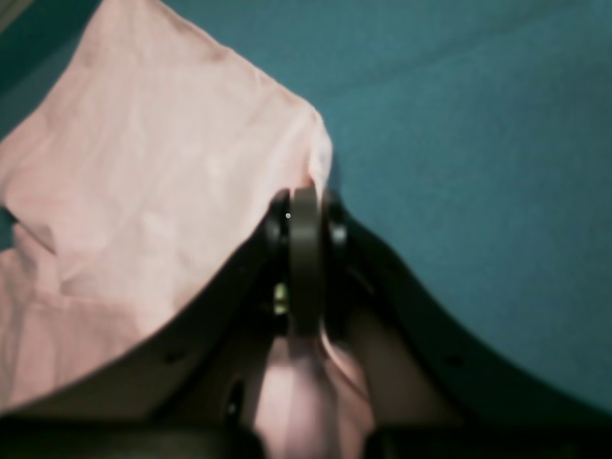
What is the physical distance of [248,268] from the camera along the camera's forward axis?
0.273ft

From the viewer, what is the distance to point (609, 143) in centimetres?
9.4

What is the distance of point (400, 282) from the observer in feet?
0.250

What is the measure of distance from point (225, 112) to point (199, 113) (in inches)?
0.70

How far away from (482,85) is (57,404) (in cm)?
13.5

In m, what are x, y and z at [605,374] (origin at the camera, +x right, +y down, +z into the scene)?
(0.072, 0.035, 0.082)

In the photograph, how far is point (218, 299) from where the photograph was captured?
0.072 m

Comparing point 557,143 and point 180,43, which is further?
point 180,43

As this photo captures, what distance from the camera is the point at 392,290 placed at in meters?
0.074

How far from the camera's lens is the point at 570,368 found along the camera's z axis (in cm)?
8.5

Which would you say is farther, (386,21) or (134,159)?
(134,159)

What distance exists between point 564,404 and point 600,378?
0.051 meters

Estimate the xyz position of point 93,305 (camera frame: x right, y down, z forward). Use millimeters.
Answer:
(-112, 40, 186)

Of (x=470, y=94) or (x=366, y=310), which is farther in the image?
(x=470, y=94)

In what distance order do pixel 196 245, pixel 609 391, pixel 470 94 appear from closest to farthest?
pixel 609 391, pixel 470 94, pixel 196 245

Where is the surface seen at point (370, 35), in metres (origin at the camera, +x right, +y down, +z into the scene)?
(0.027, -0.079, 0.142)

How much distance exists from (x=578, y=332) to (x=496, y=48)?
0.093m

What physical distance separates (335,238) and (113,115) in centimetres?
19.5

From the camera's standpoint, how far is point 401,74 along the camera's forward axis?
0.429ft

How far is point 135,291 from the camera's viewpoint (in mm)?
172

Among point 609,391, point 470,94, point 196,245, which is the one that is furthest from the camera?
point 196,245

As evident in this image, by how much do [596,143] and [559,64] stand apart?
2.9 centimetres

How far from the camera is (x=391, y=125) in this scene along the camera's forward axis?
12.7 centimetres
